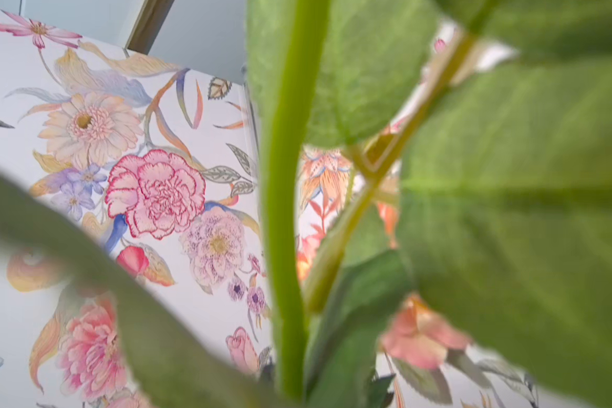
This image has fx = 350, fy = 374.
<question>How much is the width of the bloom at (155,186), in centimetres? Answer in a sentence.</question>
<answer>The bloom at (155,186) has a width of 15.2 centimetres.</answer>
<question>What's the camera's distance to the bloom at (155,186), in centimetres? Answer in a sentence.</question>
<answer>The estimated depth of the bloom at (155,186) from the camera is 57.2 centimetres.</answer>
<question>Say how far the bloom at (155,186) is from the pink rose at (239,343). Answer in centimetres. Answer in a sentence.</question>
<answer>The distance from the bloom at (155,186) to the pink rose at (239,343) is 27.2 centimetres.</answer>
